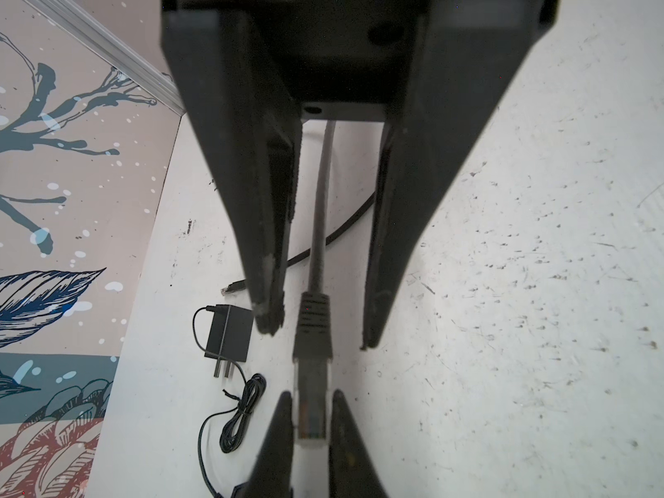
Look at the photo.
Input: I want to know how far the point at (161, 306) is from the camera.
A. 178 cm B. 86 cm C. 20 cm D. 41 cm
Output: D
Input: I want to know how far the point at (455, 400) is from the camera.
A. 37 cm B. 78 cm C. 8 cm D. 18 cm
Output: D
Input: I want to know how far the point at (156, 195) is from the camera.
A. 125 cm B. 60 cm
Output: B
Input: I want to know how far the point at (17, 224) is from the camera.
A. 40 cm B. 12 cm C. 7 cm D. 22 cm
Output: A
